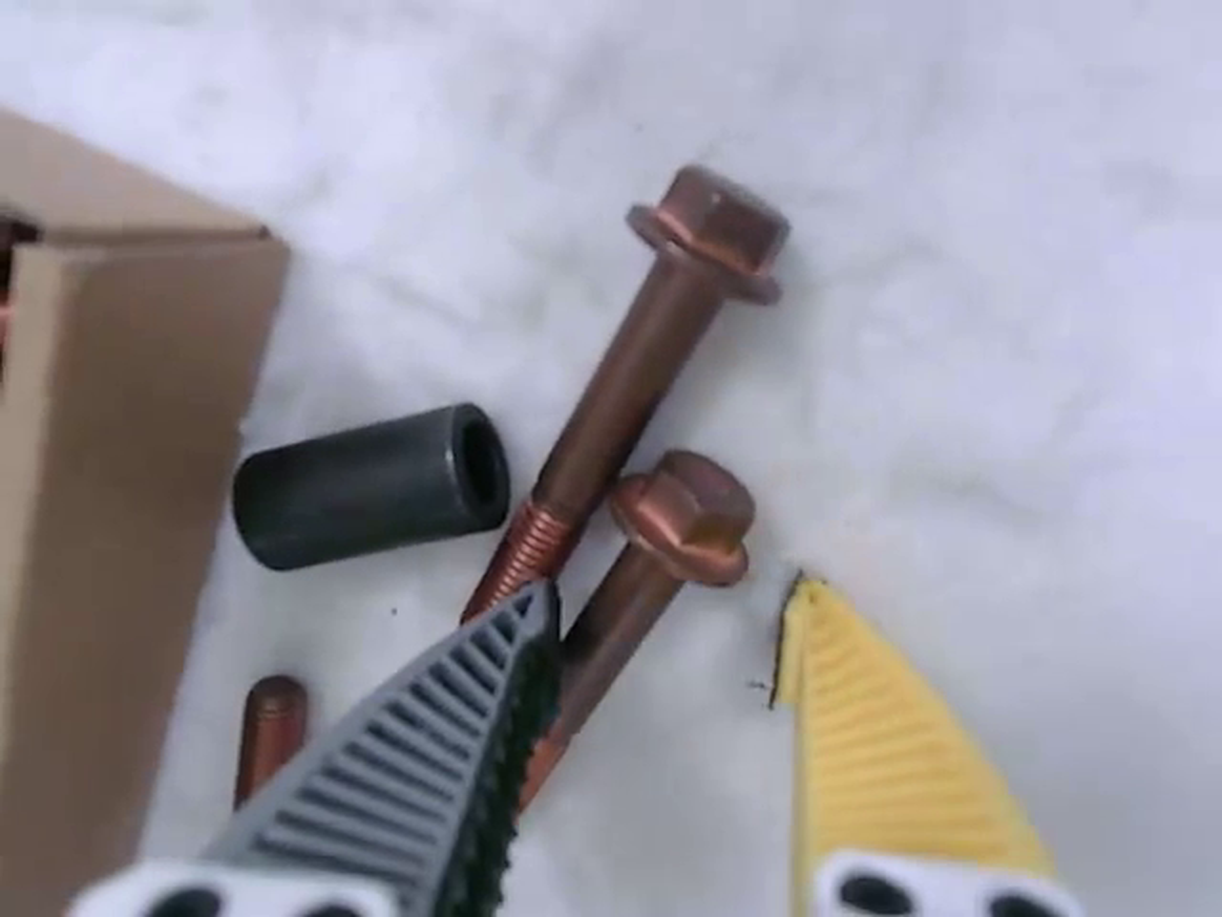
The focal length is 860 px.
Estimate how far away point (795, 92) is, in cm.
11.3
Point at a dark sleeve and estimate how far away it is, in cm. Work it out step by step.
Location: (365, 488)
Edges: (233, 517), (507, 460)
Apparent size = sqrt((507 - 233)**2 + (517 - 460)**2) = 280 px
Real size ~ 4.1 cm
Depth = focal length * real size / apparent size = 860 * 4.1 / 280 = 12.6 cm
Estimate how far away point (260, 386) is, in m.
0.14
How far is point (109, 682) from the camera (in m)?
0.13
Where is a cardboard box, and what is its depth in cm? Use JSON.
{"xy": [96, 480], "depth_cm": 10.7}
